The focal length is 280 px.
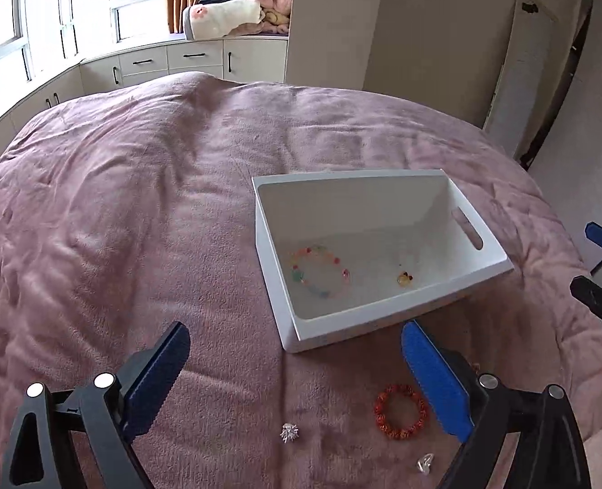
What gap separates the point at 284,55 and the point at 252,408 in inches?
65.65

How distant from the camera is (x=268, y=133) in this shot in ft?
1.759

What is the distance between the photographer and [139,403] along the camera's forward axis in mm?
62

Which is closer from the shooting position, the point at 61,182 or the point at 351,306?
the point at 351,306

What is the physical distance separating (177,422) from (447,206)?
454mm

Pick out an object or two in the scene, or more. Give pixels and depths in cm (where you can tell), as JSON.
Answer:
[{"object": "silver trinket", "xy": [289, 432], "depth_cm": 22.9}, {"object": "white bin", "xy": [385, 320]}, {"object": "orange-red bead bracelet", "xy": [399, 411]}, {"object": "pink bedspread", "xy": [109, 230], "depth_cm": 31.8}, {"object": "small yellow charm", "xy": [404, 279], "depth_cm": 36.8}, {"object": "multicoloured bead bracelet", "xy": [319, 270]}]

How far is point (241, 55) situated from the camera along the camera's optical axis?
4.339 feet

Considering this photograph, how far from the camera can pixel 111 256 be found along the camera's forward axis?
0.980 feet

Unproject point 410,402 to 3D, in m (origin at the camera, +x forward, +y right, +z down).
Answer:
(0.265, 0.128, 0.181)

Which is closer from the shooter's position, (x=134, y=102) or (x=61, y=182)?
(x=61, y=182)

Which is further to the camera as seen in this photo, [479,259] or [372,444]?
[479,259]

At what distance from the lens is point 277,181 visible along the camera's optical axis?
301mm

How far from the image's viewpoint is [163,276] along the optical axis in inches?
11.97

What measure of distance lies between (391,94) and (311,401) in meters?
1.496

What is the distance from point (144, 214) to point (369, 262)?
32.5cm

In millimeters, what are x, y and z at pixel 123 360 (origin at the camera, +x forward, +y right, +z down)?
(239, -193, 126)

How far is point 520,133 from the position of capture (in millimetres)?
1320

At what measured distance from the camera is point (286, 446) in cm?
22.0
